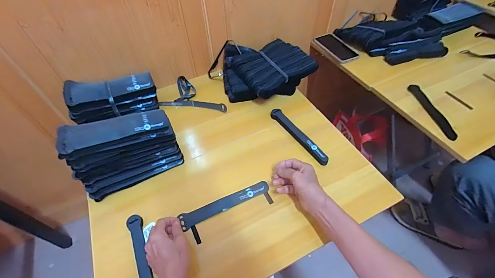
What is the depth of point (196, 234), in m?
0.468
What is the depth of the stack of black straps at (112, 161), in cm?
51.7
